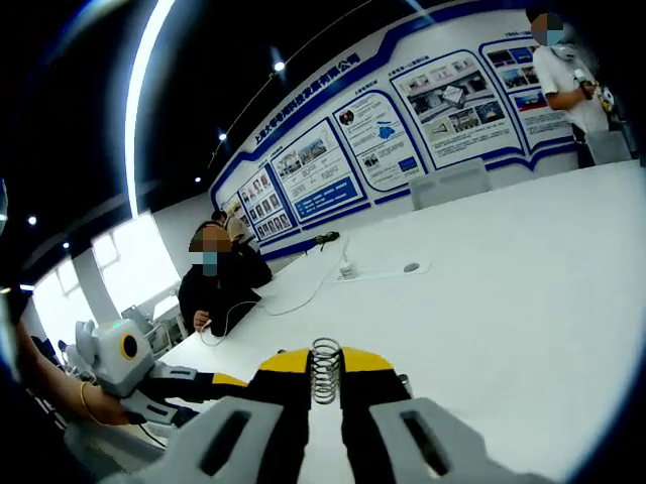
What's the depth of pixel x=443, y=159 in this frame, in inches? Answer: about 66.0 inches
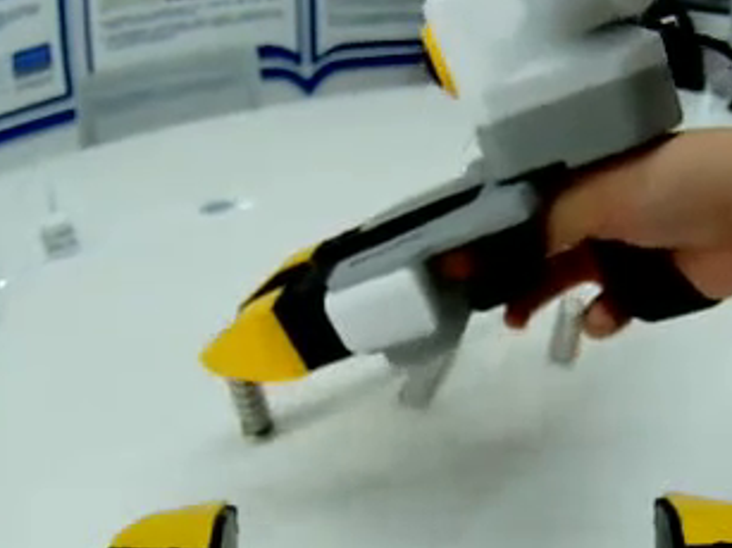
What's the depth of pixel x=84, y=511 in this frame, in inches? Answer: about 7.4 inches
